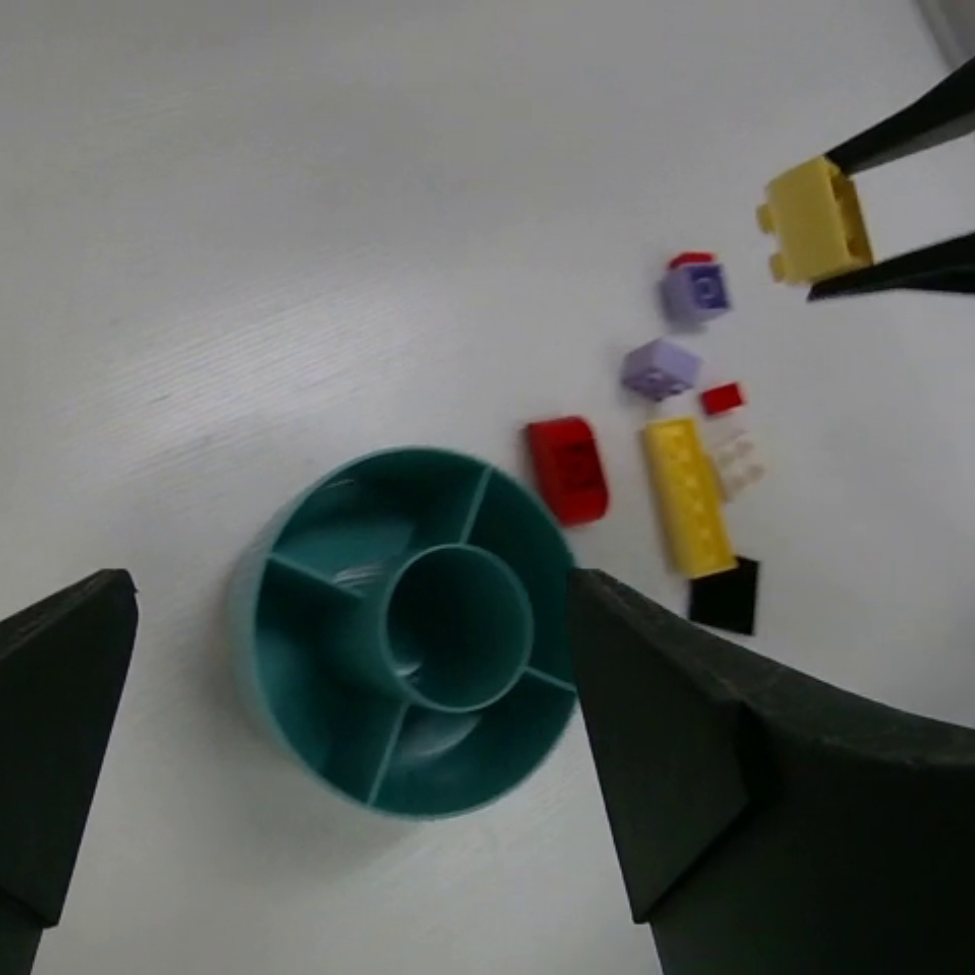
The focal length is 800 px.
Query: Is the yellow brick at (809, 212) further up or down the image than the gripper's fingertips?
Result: Up.
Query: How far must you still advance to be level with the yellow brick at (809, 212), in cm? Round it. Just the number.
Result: 13
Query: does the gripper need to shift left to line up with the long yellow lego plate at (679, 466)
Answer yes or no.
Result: No.
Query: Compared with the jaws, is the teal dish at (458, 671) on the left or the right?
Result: right
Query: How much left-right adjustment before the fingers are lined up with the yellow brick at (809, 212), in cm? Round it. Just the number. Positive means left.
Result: -13
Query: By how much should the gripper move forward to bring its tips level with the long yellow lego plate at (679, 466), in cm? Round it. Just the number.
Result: 23
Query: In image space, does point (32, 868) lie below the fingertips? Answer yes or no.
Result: Yes.
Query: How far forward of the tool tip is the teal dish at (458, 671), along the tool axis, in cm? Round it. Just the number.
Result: 8
